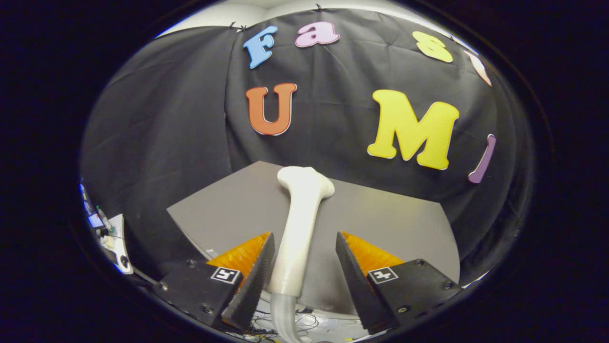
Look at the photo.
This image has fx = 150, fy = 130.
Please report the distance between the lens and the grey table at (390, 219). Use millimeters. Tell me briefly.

Its depth is about 231 mm.

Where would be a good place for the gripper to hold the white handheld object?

Around the middle of its handle

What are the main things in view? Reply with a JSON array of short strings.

["white handheld device", "grey cable or hose", "grey flat surface", "black cloth backdrop", "colourful letters", "gripper fingers"]

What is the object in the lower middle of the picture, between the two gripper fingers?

It is a white handheld device with a wide head and a grey cable or hose at its lower end.

